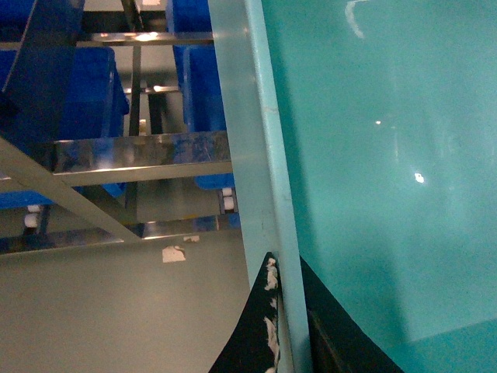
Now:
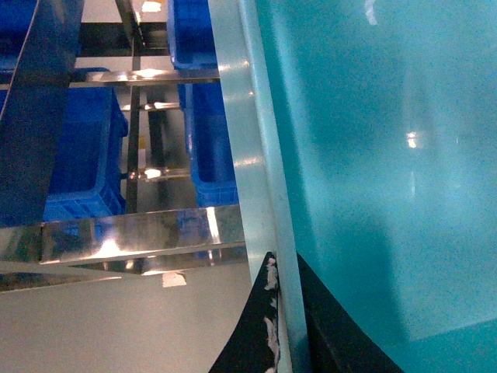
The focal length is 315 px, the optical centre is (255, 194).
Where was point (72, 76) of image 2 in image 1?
[78, 37]
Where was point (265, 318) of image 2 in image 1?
on the gripper
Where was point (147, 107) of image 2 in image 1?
[147, 90]
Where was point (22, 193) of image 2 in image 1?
[36, 115]
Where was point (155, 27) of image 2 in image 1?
[155, 16]
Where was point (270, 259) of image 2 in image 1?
on the gripper
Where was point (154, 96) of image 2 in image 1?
[154, 82]
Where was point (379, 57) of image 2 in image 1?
out of view
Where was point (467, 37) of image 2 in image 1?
out of view
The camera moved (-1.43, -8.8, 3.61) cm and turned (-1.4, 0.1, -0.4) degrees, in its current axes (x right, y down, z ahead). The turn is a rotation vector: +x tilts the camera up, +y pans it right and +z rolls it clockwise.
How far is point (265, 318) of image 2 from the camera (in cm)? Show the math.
Match in image 1: it moves with the camera, so can't triangulate
Depth by eye ~ 6.8 cm
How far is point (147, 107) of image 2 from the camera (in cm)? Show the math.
Match in image 1: (147, 90)
Lens distortion: small
Without the rotation = (147, 90) rotated by (1.4, -0.1, 0.4) degrees = (146, 81)
Shift in y = 81 - 107 = -26 px
Pixels from centre = 81 - 194 = -113 px
Depth = (focal length * move down - pixels from centre * move ahead) / shift = (315 * (-8.8) - (-113) * 3.61) / (-26) = (-2772 - (-407.93)) / (-26) = -2364.07 / (-26) = 90.9 cm
